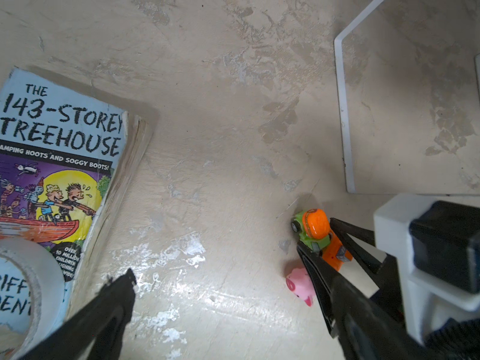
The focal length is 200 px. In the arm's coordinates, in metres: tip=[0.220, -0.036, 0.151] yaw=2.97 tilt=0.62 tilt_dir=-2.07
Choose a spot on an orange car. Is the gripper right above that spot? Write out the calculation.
Orange car: pixel (335, 253)
Spot straight below the gripper: (203, 236)
Error right in the image ≈ 0.155 m
Error up in the image ≈ -0.022 m
Image right, in the arm's axes = (cos(yaw), sin(yaw)) = (cos(2.97), sin(2.97)) = (-0.985, 0.171)
Image up, in the arm's axes = (-sin(yaw), cos(yaw)) = (-0.171, -0.985)
Move = error right × image right + error up × image up = 0.155 × (-0.985, 0.171) + (-0.022) × (-0.171, -0.985) = (-0.149, 0.048) m
Target = tip + move = (0.220, -0.036) + (-0.149, 0.048) = (0.071, 0.012) m
Length of the move = √((-0.149)² + 0.048²) = 0.157 m
Lined up (within 0.02 m)? 0.157 ≥ 0.02, so no
